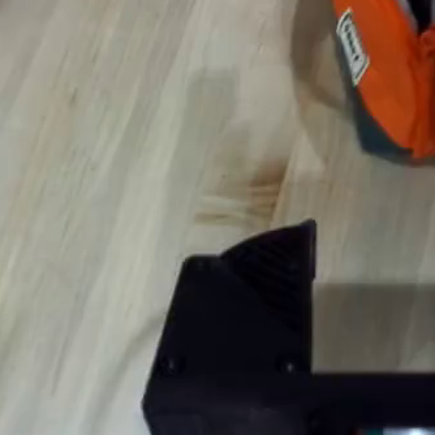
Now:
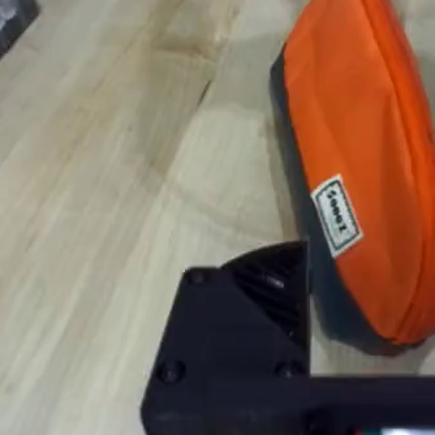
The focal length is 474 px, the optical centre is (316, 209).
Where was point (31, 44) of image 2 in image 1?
out of view
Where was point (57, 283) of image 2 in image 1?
[118, 93]
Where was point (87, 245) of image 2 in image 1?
[137, 62]
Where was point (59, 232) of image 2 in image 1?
[115, 52]
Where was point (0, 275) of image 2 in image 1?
[76, 87]
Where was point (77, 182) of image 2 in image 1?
[125, 8]
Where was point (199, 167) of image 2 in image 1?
out of view
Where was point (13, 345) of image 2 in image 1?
[91, 139]
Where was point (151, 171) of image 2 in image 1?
out of view
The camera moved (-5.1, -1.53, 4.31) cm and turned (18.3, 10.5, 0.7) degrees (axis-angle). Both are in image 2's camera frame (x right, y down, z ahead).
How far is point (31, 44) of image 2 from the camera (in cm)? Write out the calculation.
Same point in image 1: out of view, so can't triangulate
Depth by eye: about 33.3 cm
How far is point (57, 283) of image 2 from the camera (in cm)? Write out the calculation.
Same point in image 1: (118, 93)
Lens distortion: small
With the camera's turn undone = (118, 93) rotated by (-18.3, -10.5, -0.7) degrees = (12, 247)
Shift in x = 12 - 57 = -45 px
Pixels from centre = 12 - 316 = -304 px
Depth = (focal length * move right - pixels from centre * move ahead) / shift = (474 * (-5.1) - (-304) * 4.31) / (-45) = (-2417.4 - (-1310.24)) / (-45) = -1107.16 / (-45) = 24.6 cm
